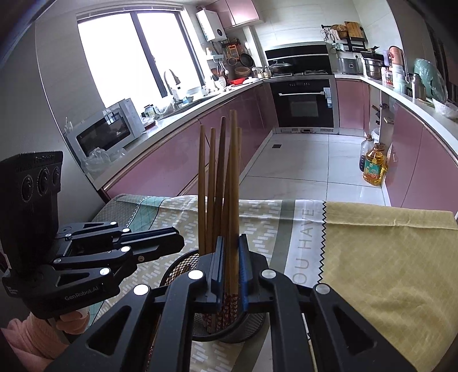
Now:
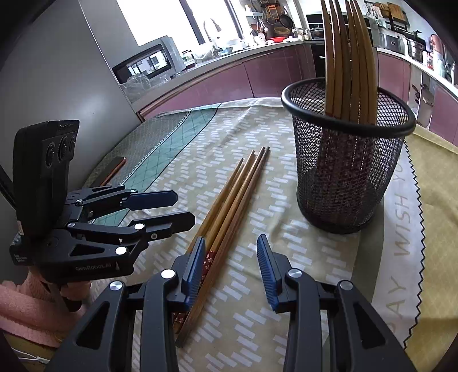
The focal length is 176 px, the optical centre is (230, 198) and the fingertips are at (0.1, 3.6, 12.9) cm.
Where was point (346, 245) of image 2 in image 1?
[231, 351]
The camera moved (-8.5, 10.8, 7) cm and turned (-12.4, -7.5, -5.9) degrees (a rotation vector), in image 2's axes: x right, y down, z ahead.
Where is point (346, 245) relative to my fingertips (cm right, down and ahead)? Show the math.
Match in image 1: (231, 351)
Lens distortion: too large to triangulate
Depth: about 11.3 cm
Right of the camera: about 9.2 cm
Down from the camera: about 3.7 cm
From the fingertips = (right, down, depth) - fingertips = (9.2, 3.7, 11.3) - (0.1, 3.6, 12.9) = (9.1, 0.1, -1.6) cm
Is that point where the fingertips would close? no
